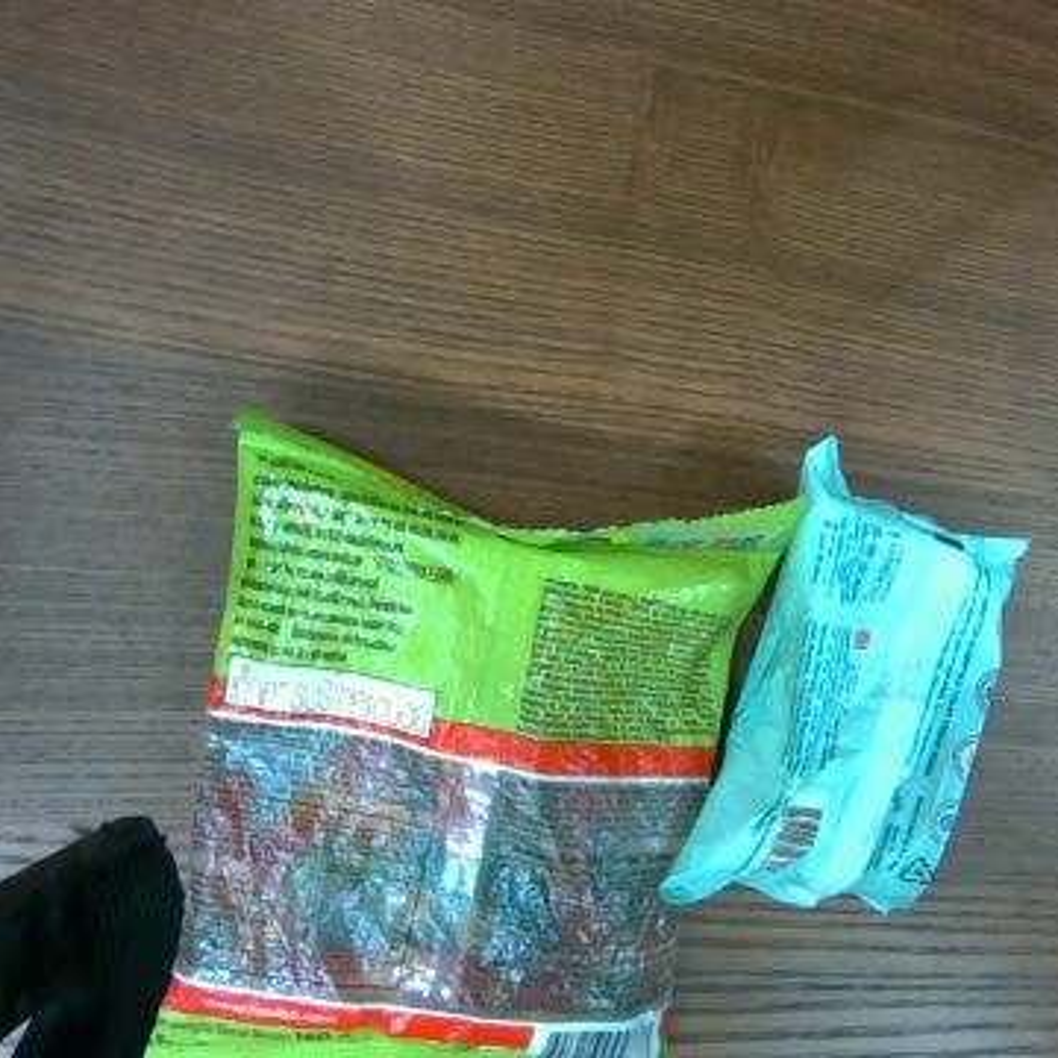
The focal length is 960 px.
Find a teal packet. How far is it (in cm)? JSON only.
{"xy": [862, 715], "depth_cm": 25.0}
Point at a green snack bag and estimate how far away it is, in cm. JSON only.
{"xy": [468, 674], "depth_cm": 22.9}
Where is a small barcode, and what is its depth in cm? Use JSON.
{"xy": [803, 821], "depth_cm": 24.6}
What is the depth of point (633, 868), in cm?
24.3
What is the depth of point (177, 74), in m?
0.233
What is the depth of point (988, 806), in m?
0.304
